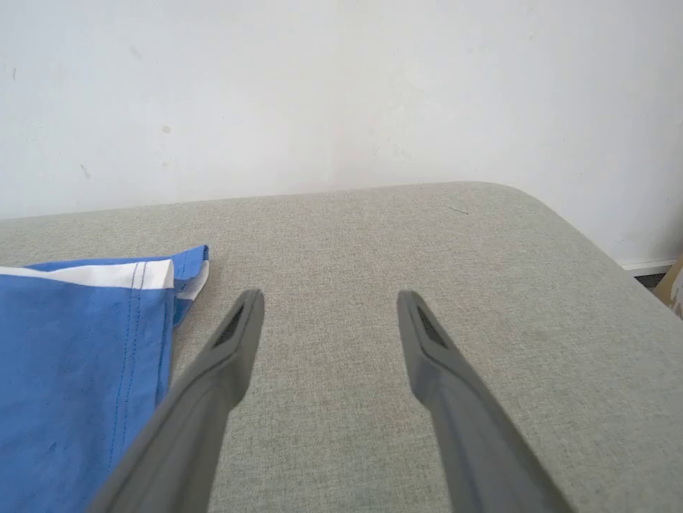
Query: Tell me how far into the scene the spot at column 168, row 354 sits, measured from the camera. [millimetres] Answer in JSON.
Result: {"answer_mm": 195}
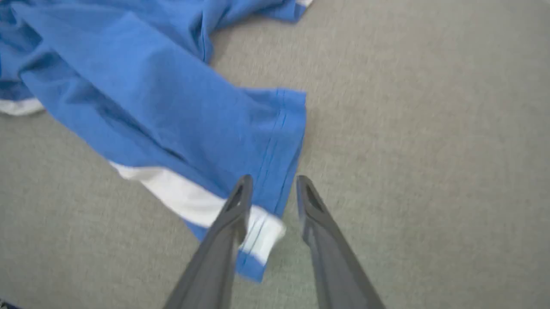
Query: Tell me how far into the scene the spot at column 71, row 91 sits, measured from the camera. [millimetres] Answer in JSON.
Result: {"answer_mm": 141}
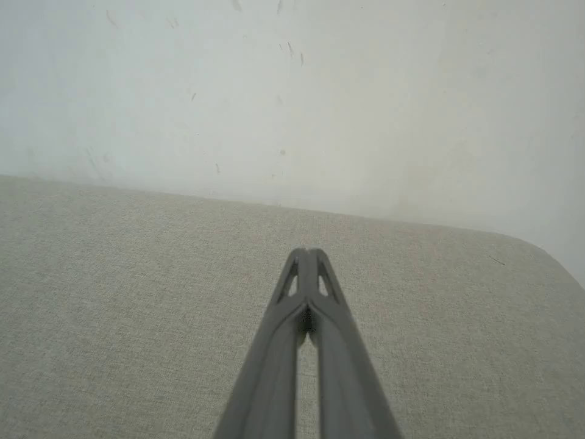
Query: Tell me how far into the scene the spot at column 394, row 53 sits, measured from the camera. [millimetres] Answer in JSON.
Result: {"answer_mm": 420}
